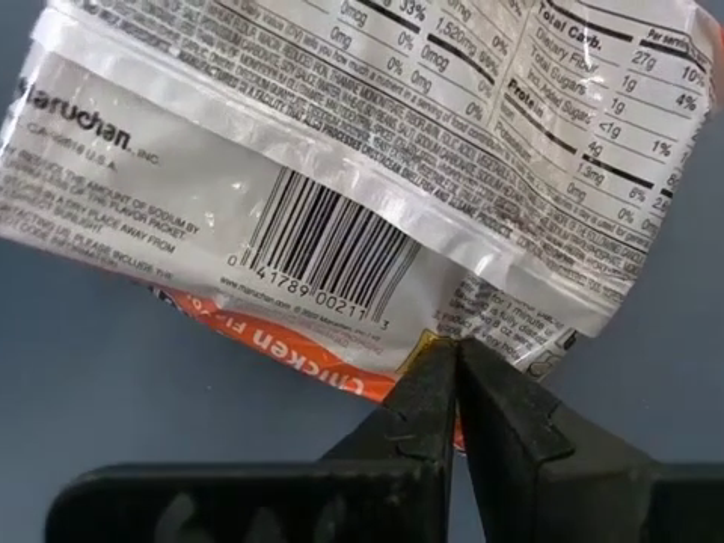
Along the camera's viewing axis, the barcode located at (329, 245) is 95 mm out.
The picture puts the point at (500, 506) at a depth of 72 mm.
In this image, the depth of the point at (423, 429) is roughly 65 mm.
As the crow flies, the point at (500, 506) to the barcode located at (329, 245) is 54 mm.
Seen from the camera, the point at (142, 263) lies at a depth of 94 mm.
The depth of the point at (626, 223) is 95 mm.
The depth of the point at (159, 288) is 101 mm.
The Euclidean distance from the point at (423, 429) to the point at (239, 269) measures 48 mm.
